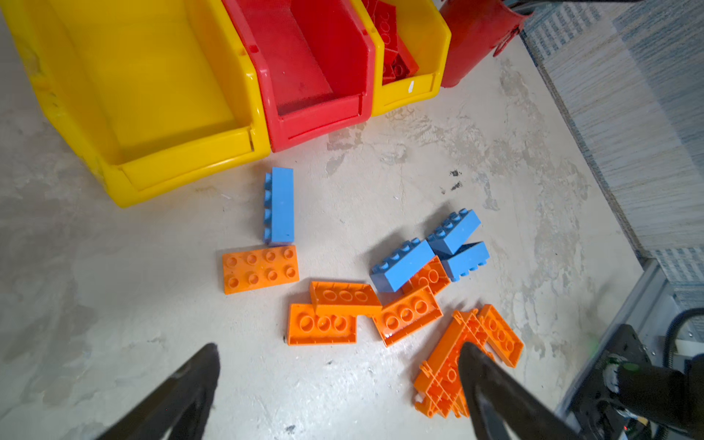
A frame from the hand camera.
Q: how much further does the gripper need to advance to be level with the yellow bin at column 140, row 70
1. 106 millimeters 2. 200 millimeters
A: 2
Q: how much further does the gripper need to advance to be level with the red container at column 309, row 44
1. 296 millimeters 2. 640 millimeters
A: 1
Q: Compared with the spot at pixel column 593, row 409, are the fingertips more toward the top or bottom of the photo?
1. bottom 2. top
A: 2
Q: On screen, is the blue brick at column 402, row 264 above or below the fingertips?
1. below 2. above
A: 2
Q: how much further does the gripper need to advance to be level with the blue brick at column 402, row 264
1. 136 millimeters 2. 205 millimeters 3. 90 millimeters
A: 1
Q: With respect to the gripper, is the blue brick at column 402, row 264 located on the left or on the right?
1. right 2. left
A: 1
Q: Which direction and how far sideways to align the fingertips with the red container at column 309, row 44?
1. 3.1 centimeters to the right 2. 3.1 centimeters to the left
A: 2
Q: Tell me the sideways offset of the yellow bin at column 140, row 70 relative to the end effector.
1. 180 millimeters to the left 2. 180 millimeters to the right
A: 1
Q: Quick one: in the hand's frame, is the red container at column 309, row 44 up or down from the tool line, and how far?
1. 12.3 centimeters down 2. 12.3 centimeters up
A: 2
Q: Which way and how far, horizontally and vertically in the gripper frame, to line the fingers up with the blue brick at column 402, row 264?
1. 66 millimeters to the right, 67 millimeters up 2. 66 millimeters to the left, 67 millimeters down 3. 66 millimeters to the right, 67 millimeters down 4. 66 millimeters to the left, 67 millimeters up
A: 3
